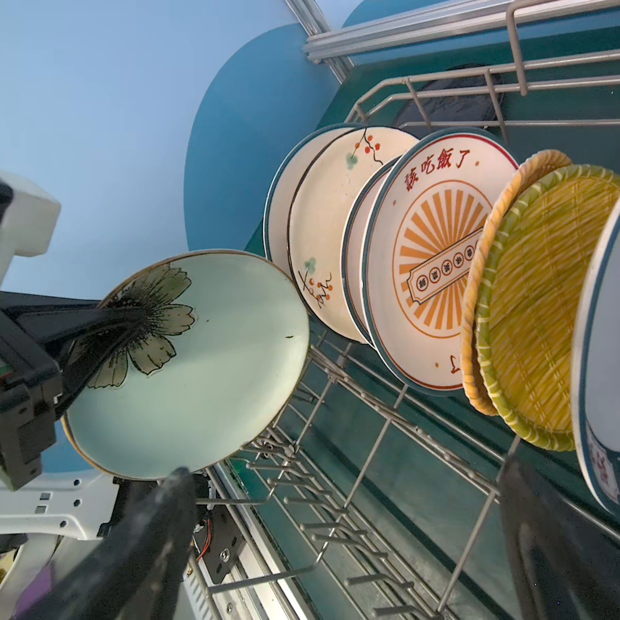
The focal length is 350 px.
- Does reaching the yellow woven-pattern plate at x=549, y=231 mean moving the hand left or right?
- Right
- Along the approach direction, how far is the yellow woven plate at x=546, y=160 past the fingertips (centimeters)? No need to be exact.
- 16cm
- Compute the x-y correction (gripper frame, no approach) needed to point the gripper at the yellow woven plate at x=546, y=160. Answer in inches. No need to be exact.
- 5in right and 2in up
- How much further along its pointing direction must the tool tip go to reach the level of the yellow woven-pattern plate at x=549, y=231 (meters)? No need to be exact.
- 0.16m
